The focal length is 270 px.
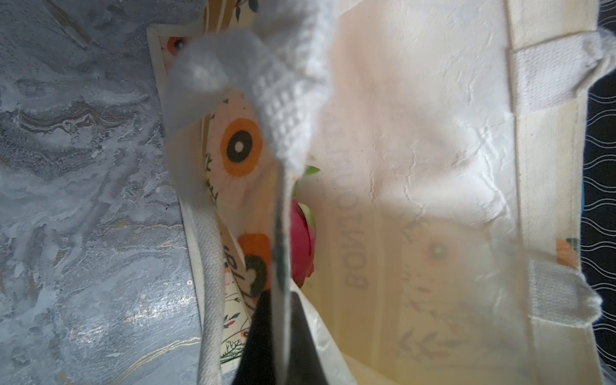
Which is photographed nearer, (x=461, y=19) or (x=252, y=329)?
(x=252, y=329)

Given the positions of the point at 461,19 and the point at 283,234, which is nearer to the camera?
the point at 283,234

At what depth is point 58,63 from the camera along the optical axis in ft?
0.70

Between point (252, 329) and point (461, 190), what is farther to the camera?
point (461, 190)

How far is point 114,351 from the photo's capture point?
10.11 inches

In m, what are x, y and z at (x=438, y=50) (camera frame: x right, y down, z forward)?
(0.094, -0.097, 0.197)

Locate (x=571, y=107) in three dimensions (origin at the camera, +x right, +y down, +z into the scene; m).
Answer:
(0.179, -0.055, 0.197)

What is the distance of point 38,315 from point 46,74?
0.662 feet

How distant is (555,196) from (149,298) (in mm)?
376

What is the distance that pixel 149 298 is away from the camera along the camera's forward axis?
10.65 inches

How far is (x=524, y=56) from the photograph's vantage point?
0.599 feet

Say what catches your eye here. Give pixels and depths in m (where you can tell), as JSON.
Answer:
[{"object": "thick white strap handle", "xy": [291, 84]}, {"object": "tall cream canvas grocery bag", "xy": [423, 133], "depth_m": 0.242}]

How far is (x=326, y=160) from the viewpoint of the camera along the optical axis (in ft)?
0.95

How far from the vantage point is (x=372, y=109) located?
0.811 ft

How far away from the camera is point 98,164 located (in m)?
0.24

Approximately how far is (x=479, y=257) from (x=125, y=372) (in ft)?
1.16

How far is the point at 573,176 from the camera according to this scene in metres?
0.23
